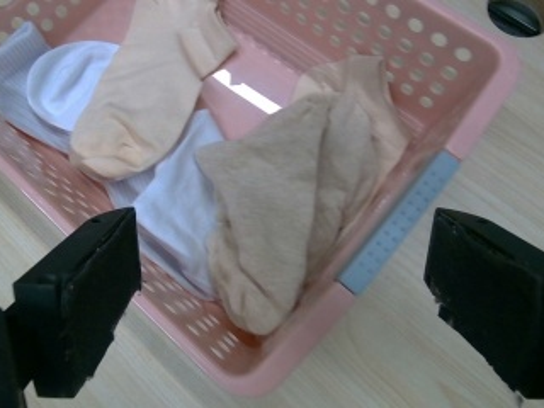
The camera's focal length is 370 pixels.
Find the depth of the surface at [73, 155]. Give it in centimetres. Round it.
24 centimetres, roughly.
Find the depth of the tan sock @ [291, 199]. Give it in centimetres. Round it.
21 centimetres, roughly.
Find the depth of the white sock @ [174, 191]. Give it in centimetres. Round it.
23 centimetres, roughly.
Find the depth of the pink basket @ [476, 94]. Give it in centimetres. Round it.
19 centimetres, roughly.
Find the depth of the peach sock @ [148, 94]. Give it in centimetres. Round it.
25 centimetres, roughly.
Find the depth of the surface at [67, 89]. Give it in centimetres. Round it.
26 centimetres, roughly.
